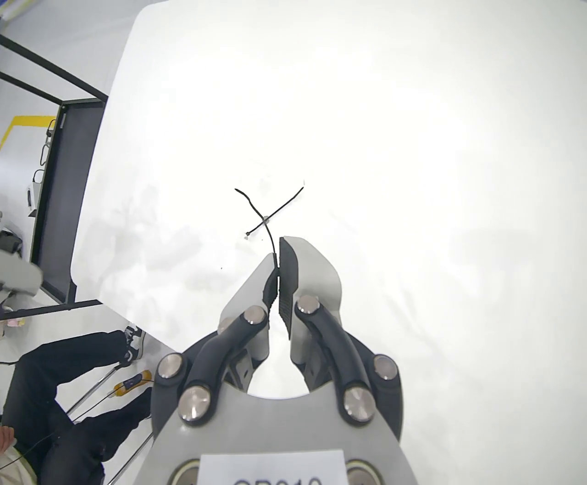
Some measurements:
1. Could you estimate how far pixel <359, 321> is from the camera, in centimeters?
25.8 centimeters
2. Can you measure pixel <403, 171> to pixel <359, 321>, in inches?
7.2 inches
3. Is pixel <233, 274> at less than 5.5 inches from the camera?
no
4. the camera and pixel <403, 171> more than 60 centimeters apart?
no
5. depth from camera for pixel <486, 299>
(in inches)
8.4 inches
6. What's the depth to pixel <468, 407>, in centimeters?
21.3 centimeters
